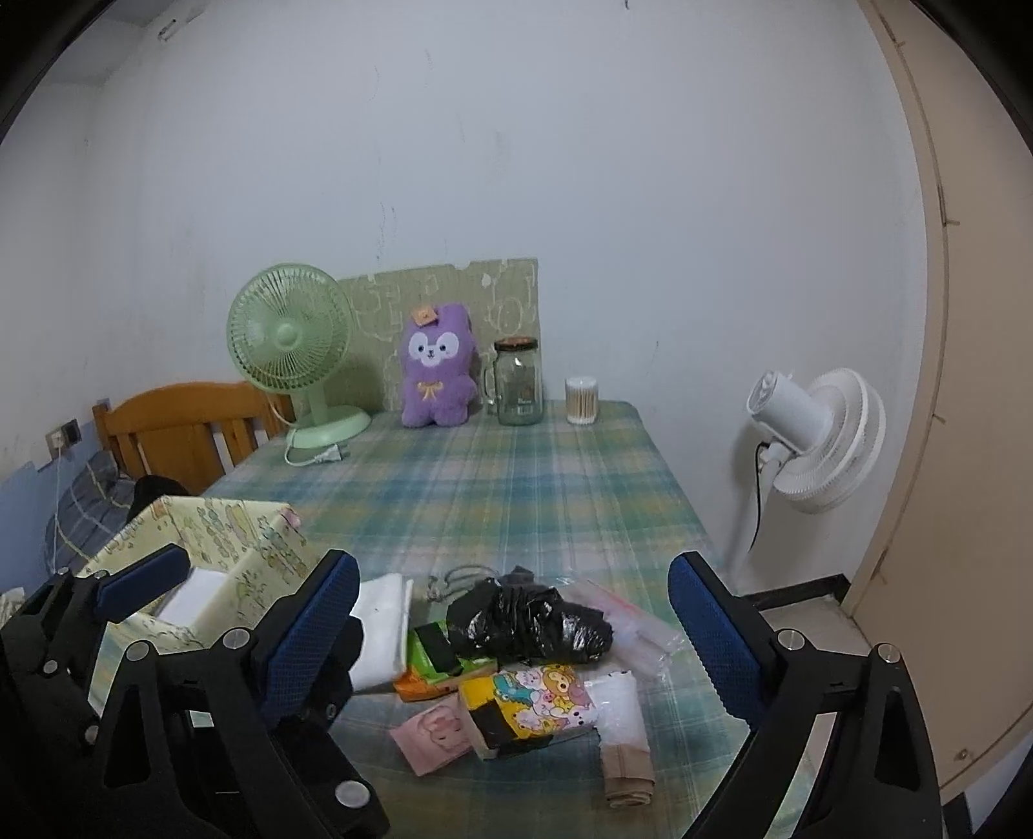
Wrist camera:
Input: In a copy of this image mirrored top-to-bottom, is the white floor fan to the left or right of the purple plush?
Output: right
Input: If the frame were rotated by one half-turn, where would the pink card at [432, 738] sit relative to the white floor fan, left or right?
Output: right
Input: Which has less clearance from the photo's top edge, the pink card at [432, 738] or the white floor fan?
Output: the white floor fan
